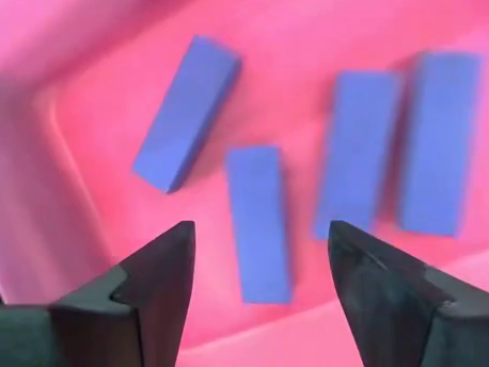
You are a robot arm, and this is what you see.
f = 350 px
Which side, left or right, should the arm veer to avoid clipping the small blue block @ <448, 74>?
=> Left.
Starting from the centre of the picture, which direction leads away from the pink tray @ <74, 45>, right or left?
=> Right.
